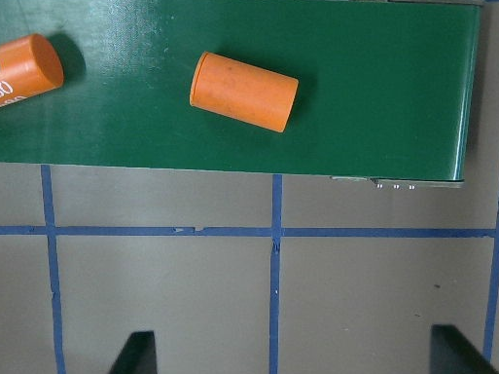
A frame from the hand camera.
**How far sideways, vertically and forward or back is the green tray near column 383, row 68 from the tool tip, in centimetres? Answer in a sentence.**
Your fingertips get to the green tray near column 383, row 68 if you move the hand 9.6 centimetres right, 12.3 centimetres up and 24.3 centimetres forward.

